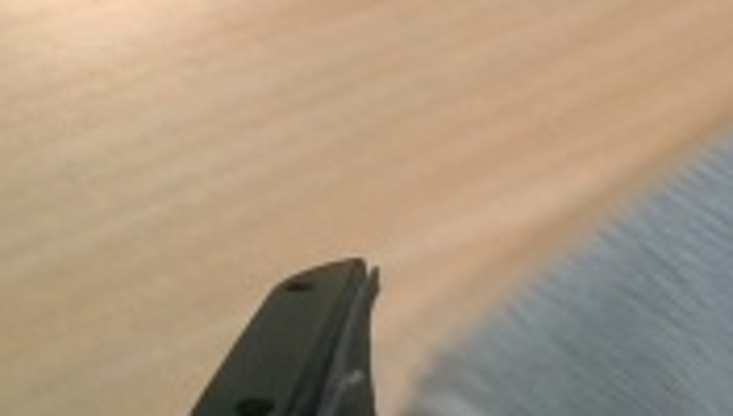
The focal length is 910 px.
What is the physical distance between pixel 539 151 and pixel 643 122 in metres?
0.03

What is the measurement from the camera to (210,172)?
0.554 ft

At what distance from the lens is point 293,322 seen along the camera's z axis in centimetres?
9.0

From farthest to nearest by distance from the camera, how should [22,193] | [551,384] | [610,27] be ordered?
[610,27]
[22,193]
[551,384]

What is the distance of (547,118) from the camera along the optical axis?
186 mm

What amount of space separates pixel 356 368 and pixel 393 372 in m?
0.06

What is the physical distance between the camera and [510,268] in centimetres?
16.2

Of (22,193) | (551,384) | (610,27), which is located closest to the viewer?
(551,384)

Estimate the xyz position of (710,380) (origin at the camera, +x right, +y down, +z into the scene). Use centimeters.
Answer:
(5.6, 2.8, 14.1)

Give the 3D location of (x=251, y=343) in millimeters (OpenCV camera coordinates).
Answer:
(-10, 13, 87)

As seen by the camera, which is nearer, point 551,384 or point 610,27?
point 551,384

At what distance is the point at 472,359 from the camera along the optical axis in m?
0.13

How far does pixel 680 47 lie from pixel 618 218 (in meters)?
0.06

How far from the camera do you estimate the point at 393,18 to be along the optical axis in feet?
0.65

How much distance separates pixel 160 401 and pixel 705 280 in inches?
3.74

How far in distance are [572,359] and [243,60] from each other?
0.09 metres

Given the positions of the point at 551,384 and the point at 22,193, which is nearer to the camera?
the point at 551,384

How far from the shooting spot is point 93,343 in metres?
0.15

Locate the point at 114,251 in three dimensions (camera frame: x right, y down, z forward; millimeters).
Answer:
(-41, 8, 157)

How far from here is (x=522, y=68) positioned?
0.637 feet

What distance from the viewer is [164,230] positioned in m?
0.16

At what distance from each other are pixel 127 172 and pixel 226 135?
19 millimetres
